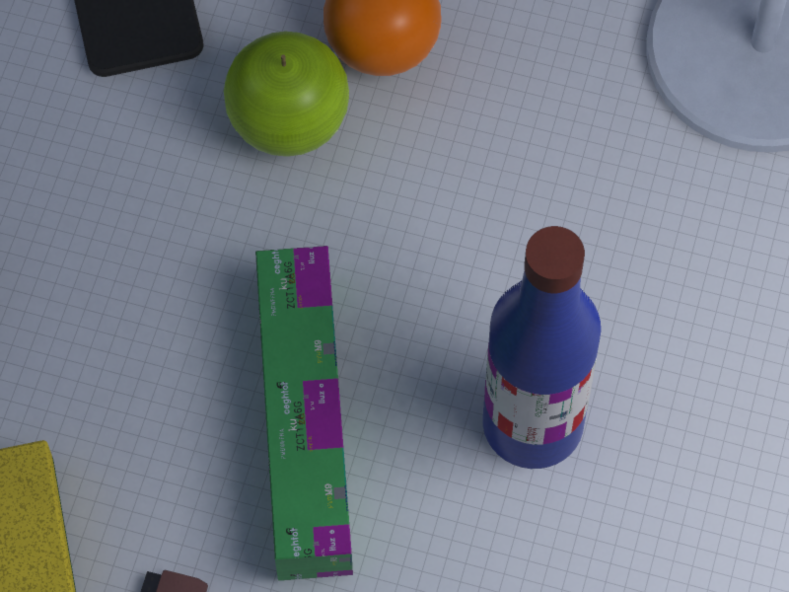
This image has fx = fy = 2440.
The distance from the camera to the box seen at (303, 414) is 1.40 m.
distance from the surface at (8, 527) to the box seen at (303, 414) is roughly 0.18 m
In the real scene, the bottle seen at (541, 355) and the surface at (772, 199) are separated by 0.28 m, point to point.
The z-distance from the camera to the surface at (376, 221) is 1.50 m.
